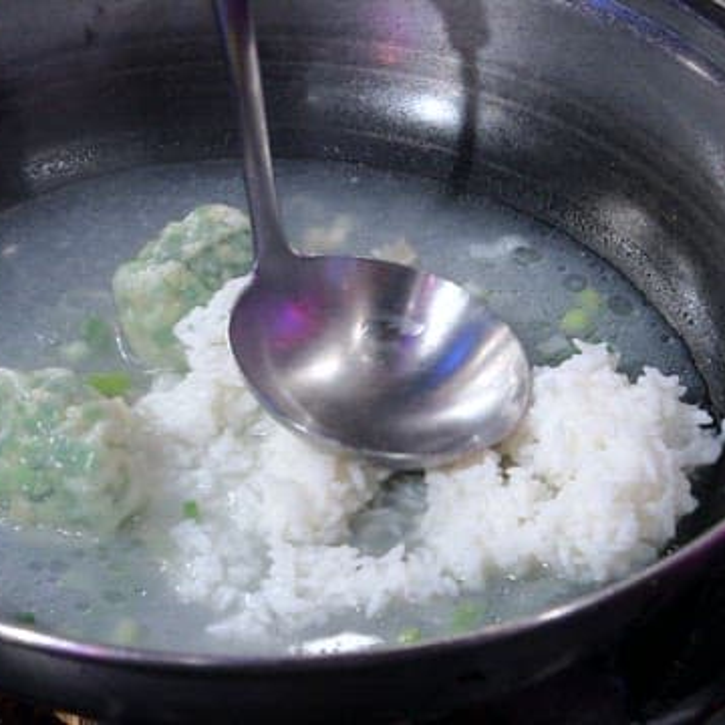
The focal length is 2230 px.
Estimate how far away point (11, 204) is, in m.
0.750
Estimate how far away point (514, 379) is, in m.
0.664
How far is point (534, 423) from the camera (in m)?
0.648
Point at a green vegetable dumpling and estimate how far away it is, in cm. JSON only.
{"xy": [49, 454], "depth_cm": 62.7}
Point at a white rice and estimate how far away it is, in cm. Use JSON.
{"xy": [470, 516], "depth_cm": 62.8}
